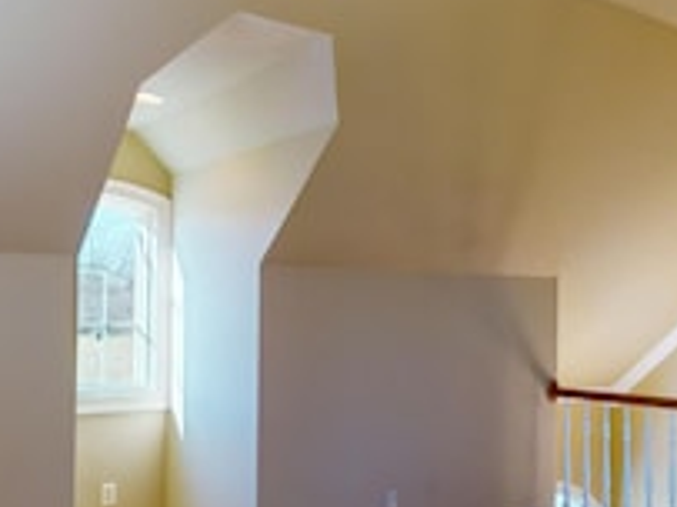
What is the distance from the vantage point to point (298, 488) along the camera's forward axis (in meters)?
3.90

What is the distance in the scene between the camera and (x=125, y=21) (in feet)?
9.01

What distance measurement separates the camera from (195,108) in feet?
13.6

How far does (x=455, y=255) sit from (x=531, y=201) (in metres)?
0.48

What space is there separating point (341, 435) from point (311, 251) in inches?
36.3

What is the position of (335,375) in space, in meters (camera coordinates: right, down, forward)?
(-0.01, 0.60, 4.08)

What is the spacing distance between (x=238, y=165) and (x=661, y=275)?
3.18 m

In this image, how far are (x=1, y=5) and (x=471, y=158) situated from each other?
2.15 meters

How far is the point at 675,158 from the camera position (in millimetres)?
4673

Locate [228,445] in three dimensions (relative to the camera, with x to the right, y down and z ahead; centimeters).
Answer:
(-53, 94, 403)

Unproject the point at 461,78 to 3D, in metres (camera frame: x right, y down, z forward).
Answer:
(0.52, -0.72, 3.53)

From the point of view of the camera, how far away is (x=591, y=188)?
14.9 feet

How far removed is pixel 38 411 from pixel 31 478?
10.2 inches

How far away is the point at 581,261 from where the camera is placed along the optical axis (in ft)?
16.6

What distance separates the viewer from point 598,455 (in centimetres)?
590

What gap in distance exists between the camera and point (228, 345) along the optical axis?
407cm

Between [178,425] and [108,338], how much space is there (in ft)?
1.99

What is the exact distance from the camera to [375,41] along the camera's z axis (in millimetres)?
3226
